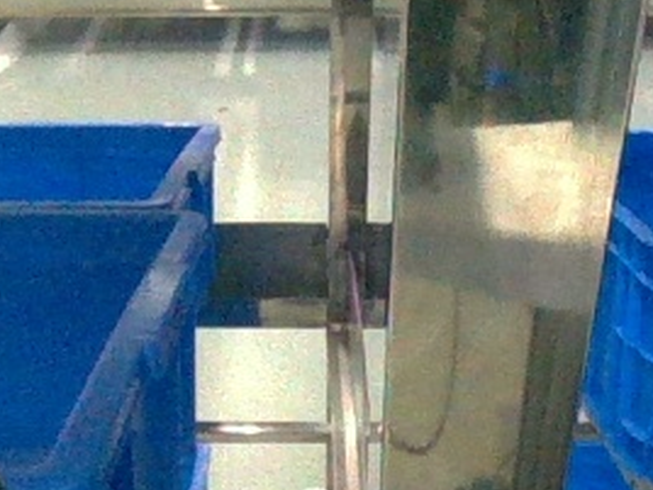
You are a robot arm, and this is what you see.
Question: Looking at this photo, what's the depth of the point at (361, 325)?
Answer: 845 mm

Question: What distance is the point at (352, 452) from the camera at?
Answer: 679 mm

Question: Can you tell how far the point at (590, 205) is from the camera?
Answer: 163 mm

